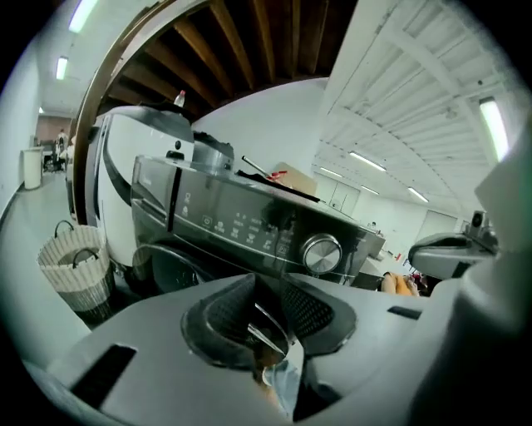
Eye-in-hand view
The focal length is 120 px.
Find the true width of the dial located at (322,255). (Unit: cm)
about 6.4 cm

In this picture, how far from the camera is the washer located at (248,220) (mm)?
about 195 mm

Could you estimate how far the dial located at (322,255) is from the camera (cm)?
about 17.7 cm

